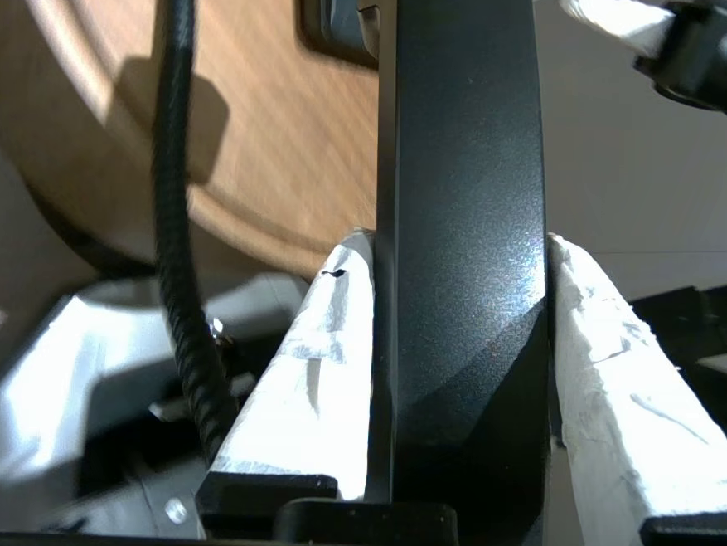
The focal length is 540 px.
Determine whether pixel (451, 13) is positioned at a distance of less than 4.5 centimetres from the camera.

no

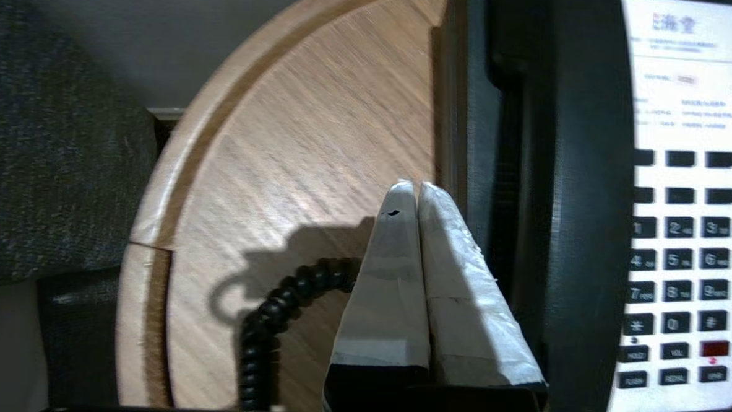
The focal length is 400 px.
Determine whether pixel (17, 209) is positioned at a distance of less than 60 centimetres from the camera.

yes

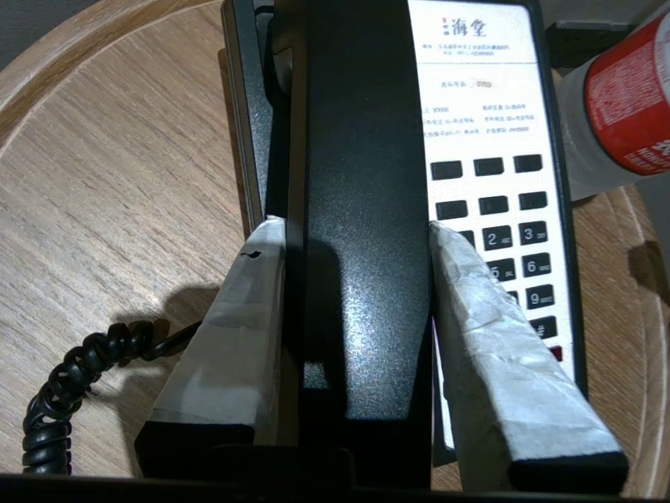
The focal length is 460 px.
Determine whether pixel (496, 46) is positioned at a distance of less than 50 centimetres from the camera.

yes

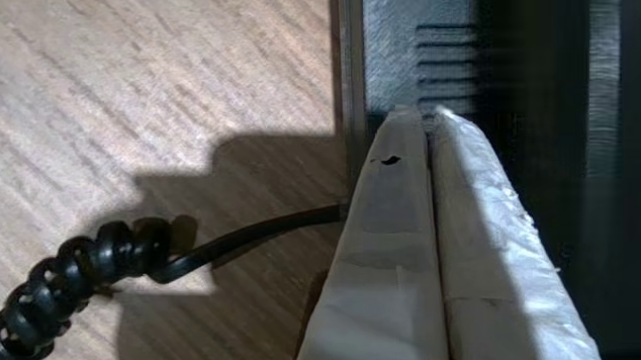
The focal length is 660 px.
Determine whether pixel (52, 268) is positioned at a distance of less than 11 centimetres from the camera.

no

